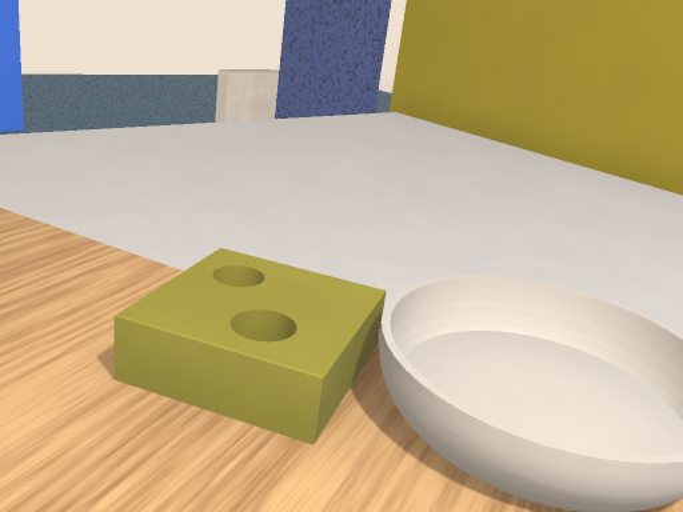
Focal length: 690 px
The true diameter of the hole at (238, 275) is 2.3 centimeters.
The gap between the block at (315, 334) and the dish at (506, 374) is 0.5 centimeters.
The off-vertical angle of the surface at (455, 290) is 3°.
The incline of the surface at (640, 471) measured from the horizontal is 89°.
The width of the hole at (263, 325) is 2.6 centimeters.
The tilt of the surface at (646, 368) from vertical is 27°.
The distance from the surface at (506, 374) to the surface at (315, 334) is 9.2 centimeters.
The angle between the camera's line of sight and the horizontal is 22°.
